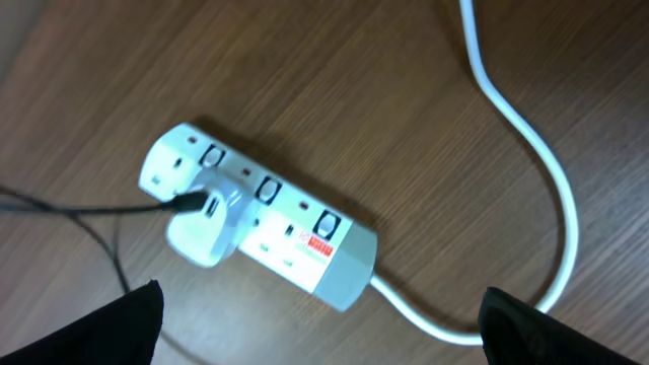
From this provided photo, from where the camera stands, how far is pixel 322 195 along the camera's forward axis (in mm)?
279

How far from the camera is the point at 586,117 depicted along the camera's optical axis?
245mm

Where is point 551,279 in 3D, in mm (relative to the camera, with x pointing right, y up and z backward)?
(178, -76, -252)

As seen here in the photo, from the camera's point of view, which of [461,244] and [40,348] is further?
[461,244]

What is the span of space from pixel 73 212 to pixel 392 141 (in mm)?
312

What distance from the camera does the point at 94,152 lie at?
31.4 centimetres

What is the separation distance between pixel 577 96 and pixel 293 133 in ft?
0.725

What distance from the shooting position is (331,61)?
0.902ft

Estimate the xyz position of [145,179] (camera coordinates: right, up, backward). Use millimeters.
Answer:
(-148, 1, -276)

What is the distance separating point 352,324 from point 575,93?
25.2 centimetres

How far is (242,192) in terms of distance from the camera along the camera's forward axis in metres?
0.237

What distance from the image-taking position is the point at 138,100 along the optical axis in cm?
30.5

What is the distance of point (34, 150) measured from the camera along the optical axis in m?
0.324

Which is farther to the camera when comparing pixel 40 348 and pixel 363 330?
pixel 363 330

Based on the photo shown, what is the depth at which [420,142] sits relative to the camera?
0.869 ft

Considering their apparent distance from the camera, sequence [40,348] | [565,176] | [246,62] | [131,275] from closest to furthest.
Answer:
[40,348] < [565,176] < [246,62] < [131,275]

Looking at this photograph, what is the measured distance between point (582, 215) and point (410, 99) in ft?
0.516

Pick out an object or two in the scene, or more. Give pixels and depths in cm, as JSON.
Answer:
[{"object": "white adapter", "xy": [203, 225], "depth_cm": 23.3}]
